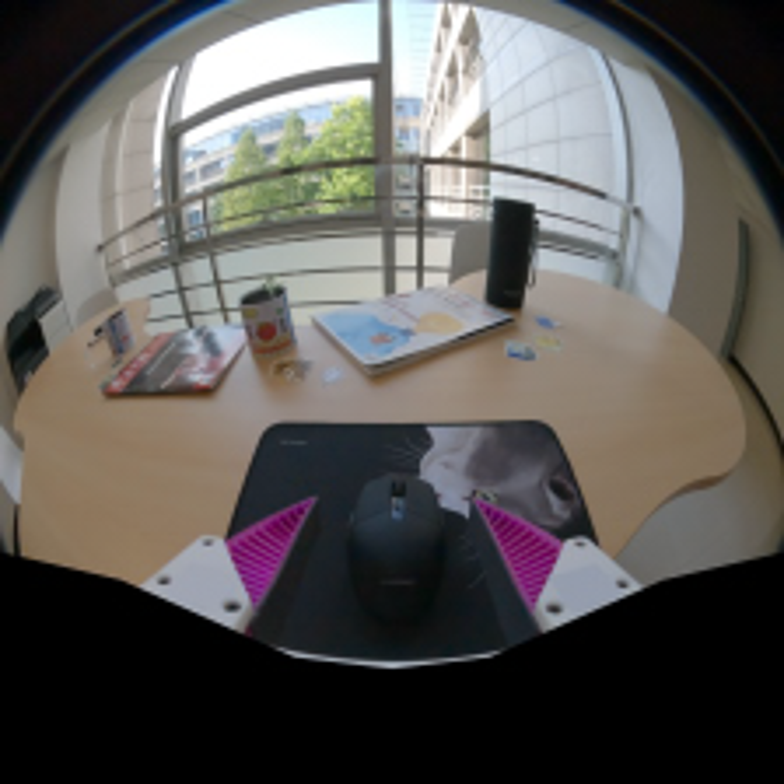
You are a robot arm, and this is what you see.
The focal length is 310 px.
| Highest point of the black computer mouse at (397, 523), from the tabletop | 43mm |
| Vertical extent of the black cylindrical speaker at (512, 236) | 197mm |
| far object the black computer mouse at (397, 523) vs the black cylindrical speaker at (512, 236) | The black cylindrical speaker |
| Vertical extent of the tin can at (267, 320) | 84mm |
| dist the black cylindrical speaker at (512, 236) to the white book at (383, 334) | 293mm |
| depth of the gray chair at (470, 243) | 1138mm |
